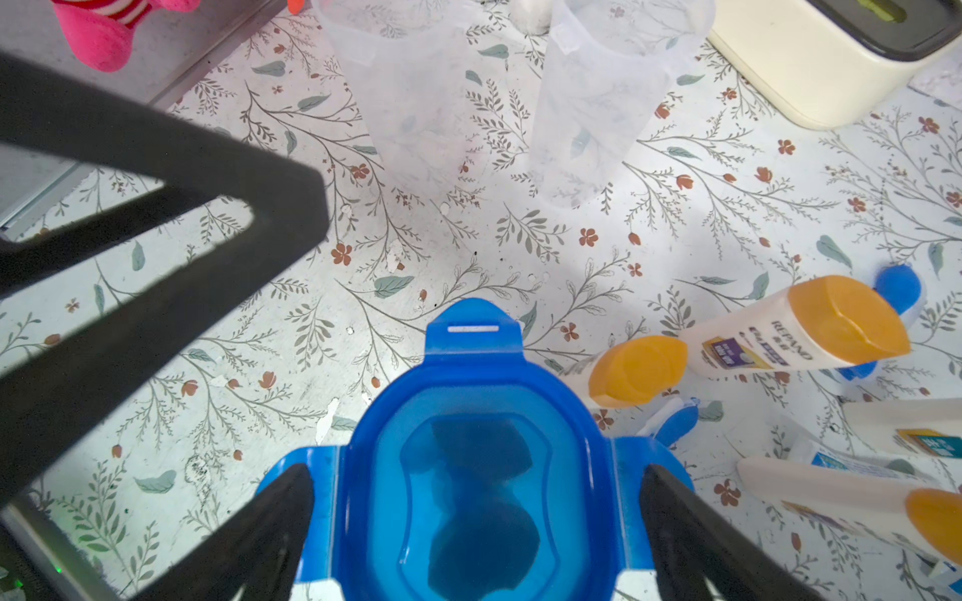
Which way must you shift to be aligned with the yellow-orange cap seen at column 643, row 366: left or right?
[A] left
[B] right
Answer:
B
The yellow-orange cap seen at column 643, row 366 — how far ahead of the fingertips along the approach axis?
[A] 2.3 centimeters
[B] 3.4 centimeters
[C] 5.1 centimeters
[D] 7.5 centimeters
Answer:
C
